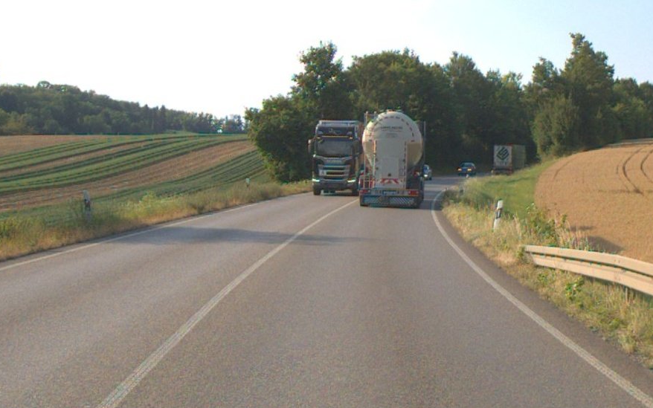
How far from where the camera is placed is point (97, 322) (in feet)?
39.3

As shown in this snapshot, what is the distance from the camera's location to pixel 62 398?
8.14m

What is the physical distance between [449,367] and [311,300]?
4949 mm

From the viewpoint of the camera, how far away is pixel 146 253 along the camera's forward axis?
855 inches

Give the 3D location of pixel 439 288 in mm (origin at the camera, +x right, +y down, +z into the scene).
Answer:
(1509, 1081, 15999)

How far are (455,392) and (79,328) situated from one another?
14.8ft

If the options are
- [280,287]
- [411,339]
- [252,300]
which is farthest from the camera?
[280,287]

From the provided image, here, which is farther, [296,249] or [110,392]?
[296,249]

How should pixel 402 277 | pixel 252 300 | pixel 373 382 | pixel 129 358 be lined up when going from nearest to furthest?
pixel 373 382 → pixel 129 358 → pixel 252 300 → pixel 402 277

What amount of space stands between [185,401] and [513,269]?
39.3ft

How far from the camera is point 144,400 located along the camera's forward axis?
7.96 metres

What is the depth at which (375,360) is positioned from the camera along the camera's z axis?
9.96 metres

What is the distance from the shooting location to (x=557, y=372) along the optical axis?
9.43 meters

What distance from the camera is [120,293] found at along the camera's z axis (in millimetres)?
14962

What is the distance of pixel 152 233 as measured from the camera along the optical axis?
92.1 ft

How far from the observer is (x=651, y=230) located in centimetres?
5234

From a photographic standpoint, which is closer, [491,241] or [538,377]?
[538,377]

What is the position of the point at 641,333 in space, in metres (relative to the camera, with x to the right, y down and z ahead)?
(3.12, 1.22, 11.85)

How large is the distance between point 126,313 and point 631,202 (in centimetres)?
5870

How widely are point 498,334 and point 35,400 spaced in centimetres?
528

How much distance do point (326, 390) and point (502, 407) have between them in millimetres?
1267

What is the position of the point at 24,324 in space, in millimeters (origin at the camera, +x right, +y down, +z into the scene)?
(-2981, 1133, 12038)

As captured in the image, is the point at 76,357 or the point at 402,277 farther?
the point at 402,277
